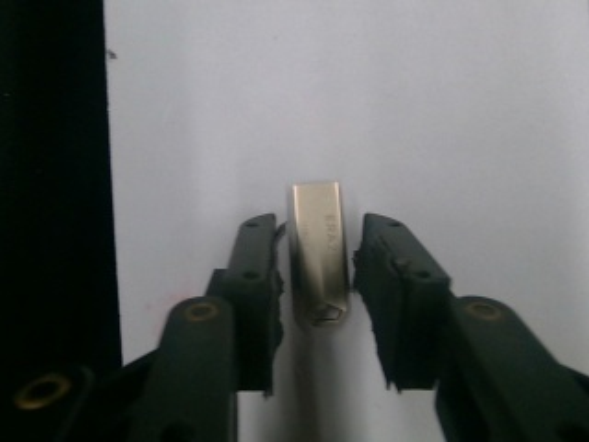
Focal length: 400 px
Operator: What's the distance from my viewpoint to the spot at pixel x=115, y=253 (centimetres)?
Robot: Approximately 11.0 cm
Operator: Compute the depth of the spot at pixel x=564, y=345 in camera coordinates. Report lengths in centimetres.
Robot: Approximately 10.9 cm
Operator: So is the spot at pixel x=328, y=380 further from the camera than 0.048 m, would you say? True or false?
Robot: True
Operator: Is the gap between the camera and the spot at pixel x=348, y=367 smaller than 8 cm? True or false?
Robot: False
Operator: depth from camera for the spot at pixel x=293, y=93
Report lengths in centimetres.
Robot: Approximately 11.2 cm
